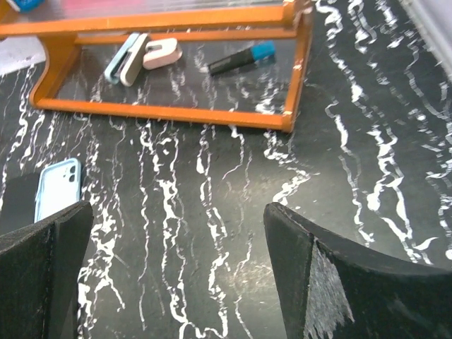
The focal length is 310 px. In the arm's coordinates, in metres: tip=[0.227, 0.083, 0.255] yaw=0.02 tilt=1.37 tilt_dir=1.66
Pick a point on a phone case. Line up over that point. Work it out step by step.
Phone case: pixel (58, 193)
Where the gripper would land: (251, 281)
Offset right in the image ≈ -0.299 m
Offset up in the image ≈ 0.153 m
Image right, in the arm's axes = (cos(yaw), sin(yaw)) = (cos(0.02), sin(0.02)) = (1.000, 0.020)
Image up, in the arm's axes = (-sin(yaw), cos(yaw)) = (-0.020, 1.000)
Move = offset right × image right + offset up × image up = -0.299 × (1.000, 0.020) + 0.153 × (-0.020, 1.000) = (-0.302, 0.147) m
Target = tip + move = (0.227, 0.083) + (-0.302, 0.147) = (-0.075, 0.230) m
Distance to move = √((-0.302)² + 0.147²) = 0.336 m
Lined up to begin with (within 0.02 m)? 0.336 ≥ 0.02, so no
